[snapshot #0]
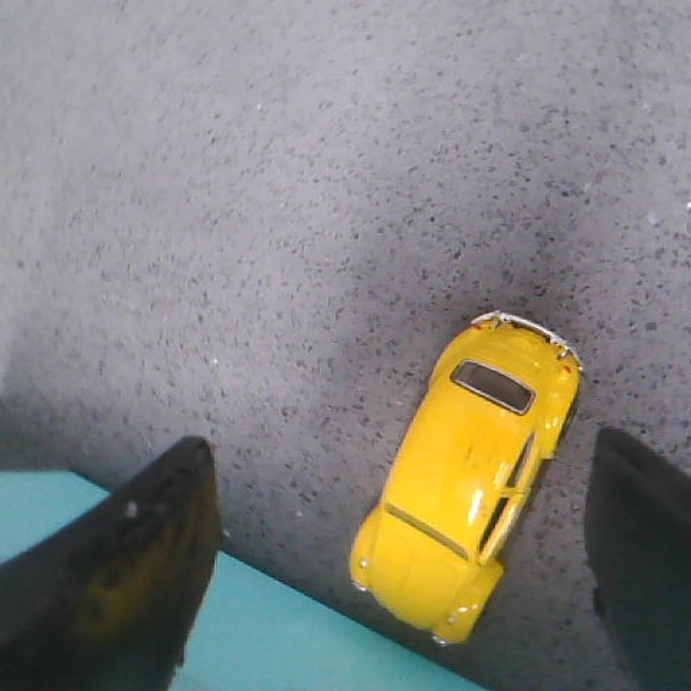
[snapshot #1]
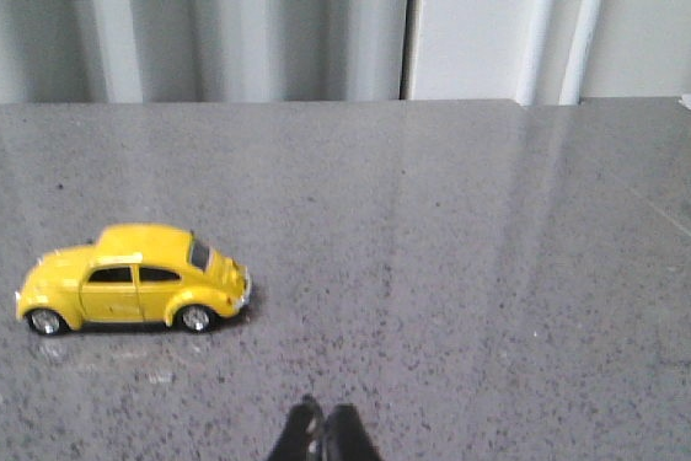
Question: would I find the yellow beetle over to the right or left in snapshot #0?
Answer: right

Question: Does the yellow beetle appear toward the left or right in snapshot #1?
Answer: left

